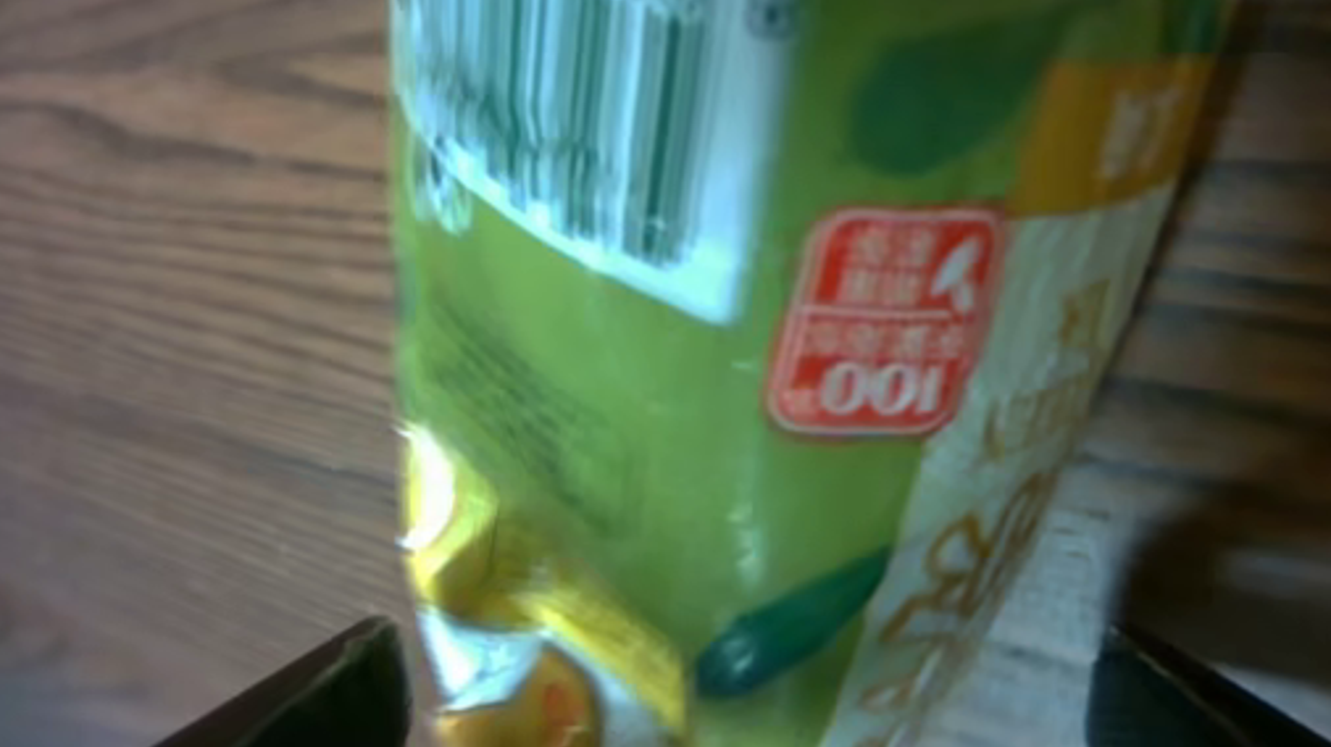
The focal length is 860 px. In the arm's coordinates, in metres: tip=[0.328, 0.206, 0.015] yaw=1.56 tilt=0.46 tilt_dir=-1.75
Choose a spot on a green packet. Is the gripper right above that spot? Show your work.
Green packet: pixel (795, 109)
Going straight down, the gripper lands at: (742, 667)
Offset right in the image ≈ 0.011 m
Offset up in the image ≈ 0.061 m
Image right, in the arm's axes = (cos(yaw), sin(yaw)) = (cos(1.56), sin(1.56)) = (0.011, 1.000)
Image up, in the arm's axes = (-sin(yaw), cos(yaw)) = (-1.000, 0.011)
Move = offset right * image right + offset up * image up = 0.011 * (0.011, 1.000) + 0.061 * (-1.000, 0.011) = (-0.061, 0.012) m
New position = tip + move = (0.328, 0.206) + (-0.061, 0.012) = (0.267, 0.218) m
Distance to move = sqrt((-0.061)^2 + 0.012^2) = 0.062 m
Lined up (within 0.02 m)? 0.062 >= 0.02, so no
